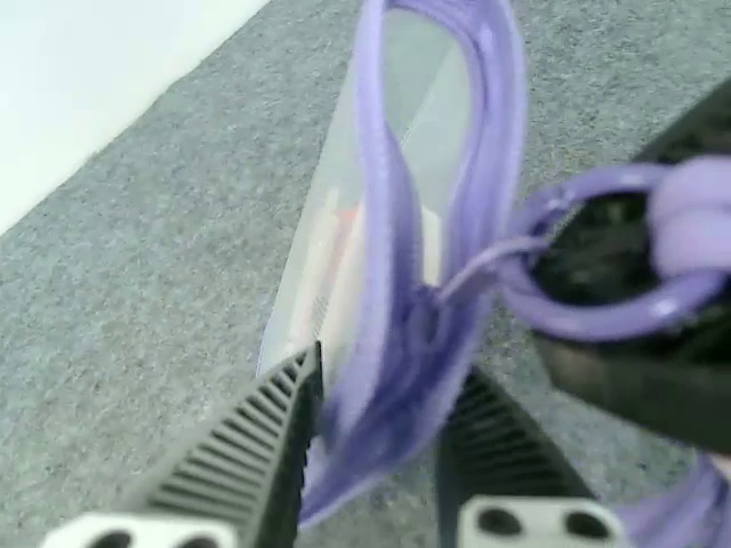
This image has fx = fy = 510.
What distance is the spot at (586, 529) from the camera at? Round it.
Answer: 8cm
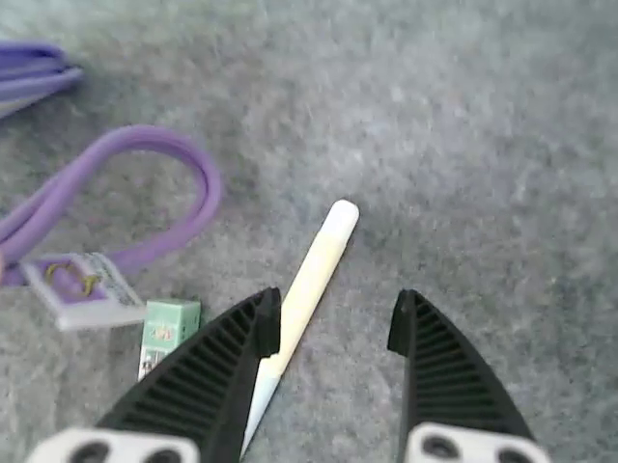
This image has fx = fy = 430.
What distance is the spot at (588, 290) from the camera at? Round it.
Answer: 15cm
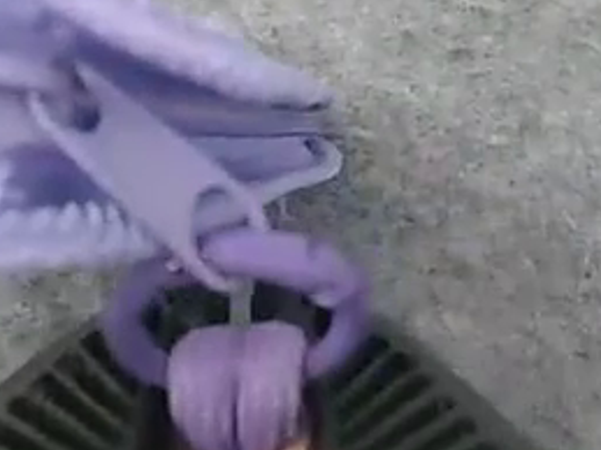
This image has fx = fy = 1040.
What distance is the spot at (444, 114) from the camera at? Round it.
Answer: 27cm
